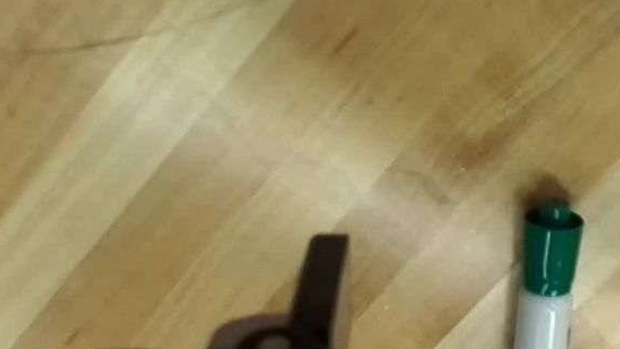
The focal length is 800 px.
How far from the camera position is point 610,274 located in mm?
251

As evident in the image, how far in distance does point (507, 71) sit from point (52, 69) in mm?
131

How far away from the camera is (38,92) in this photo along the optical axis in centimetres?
24.4

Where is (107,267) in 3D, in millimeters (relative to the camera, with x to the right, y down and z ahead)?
(-62, 29, 261)

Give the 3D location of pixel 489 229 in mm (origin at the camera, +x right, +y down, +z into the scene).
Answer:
(57, 18, 248)

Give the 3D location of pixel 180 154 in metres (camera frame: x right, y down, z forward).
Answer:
(-0.038, -0.006, 0.248)

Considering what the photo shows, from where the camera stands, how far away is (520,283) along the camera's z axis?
0.251 metres

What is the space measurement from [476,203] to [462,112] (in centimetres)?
3.0

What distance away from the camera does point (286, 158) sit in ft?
0.807

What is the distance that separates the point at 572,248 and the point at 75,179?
151mm

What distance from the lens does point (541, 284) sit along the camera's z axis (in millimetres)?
237

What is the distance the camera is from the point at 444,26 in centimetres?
22.9

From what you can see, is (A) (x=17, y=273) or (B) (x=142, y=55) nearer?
(B) (x=142, y=55)

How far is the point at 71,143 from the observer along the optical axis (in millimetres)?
249

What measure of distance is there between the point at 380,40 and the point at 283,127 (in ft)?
0.128

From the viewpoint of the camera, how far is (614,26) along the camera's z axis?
0.738 feet

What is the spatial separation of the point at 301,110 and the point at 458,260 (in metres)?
0.069

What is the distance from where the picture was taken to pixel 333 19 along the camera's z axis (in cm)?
23.1

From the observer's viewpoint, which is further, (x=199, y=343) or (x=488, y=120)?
(x=199, y=343)

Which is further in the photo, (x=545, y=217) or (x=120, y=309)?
(x=120, y=309)

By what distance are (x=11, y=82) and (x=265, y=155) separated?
0.074m
